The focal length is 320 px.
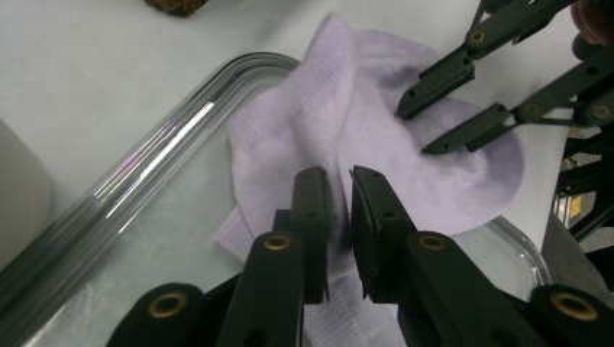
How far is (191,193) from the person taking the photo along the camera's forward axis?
12.3cm

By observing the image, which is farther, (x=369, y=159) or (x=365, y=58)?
(x=365, y=58)

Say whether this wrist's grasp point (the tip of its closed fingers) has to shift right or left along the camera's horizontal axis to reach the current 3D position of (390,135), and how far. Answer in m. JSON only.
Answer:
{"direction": "right", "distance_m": 0.032}

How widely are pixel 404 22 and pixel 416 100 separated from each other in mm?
77

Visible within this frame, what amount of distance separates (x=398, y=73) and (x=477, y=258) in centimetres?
10.6

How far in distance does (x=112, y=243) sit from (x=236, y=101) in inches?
2.96

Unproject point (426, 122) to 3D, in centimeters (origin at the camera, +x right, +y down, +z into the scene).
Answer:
(6.6, -2.9, 17.4)

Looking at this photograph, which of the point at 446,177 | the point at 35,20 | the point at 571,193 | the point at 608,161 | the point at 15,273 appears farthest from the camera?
the point at 571,193

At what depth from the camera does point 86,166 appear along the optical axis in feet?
0.373

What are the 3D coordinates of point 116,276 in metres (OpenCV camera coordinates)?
(-0.065, 0.035, 0.106)

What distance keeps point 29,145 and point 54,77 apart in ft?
0.095

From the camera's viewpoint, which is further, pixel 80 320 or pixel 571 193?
pixel 571 193

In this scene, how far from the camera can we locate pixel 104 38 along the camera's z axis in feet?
0.431

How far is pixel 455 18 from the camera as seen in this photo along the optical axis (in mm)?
224

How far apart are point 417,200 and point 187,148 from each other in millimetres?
105

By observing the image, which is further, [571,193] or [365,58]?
[571,193]

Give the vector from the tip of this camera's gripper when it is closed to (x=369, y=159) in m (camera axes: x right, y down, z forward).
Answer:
(0.019, -0.014, 0.031)

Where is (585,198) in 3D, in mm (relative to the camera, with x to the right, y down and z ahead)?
(1132, 103, 1267)

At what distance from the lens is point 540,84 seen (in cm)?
23.5

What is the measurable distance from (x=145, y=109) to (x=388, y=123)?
0.369ft

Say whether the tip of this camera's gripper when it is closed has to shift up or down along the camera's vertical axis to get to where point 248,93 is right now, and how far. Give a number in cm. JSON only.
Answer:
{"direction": "up", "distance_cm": 4.5}

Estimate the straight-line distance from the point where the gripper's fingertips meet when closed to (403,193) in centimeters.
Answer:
4.6

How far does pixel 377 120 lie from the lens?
0.158 metres

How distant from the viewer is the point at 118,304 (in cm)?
10.4

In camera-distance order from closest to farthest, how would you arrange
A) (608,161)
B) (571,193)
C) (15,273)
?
(15,273), (608,161), (571,193)

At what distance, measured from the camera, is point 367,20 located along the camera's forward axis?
191mm

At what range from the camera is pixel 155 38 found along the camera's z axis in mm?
139
